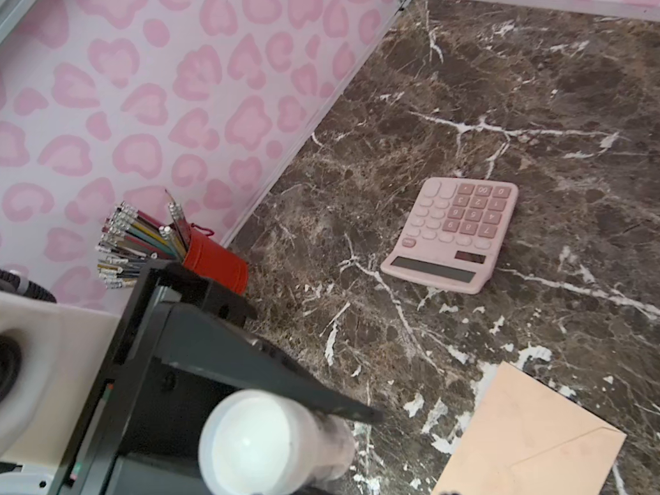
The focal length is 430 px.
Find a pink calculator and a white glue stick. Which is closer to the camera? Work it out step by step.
Pink calculator: pixel (445, 254), depth ≈ 47.7 cm
White glue stick: pixel (270, 446), depth ≈ 11.3 cm
Depths: 11.3 < 47.7
Closer to the camera: white glue stick
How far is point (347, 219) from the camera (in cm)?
61.1
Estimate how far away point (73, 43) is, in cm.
55.6
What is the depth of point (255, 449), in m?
0.114
